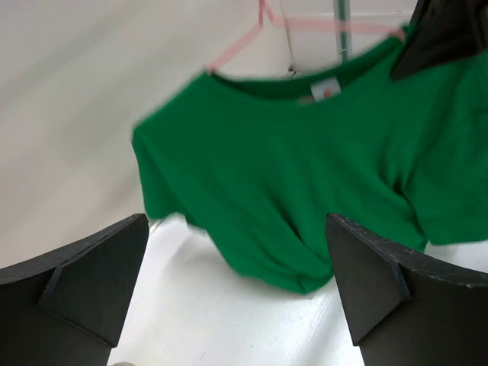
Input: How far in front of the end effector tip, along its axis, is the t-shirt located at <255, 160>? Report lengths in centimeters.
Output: Approximately 19.6 cm
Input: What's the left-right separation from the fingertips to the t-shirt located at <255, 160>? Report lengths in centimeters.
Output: 1.8 cm to the right
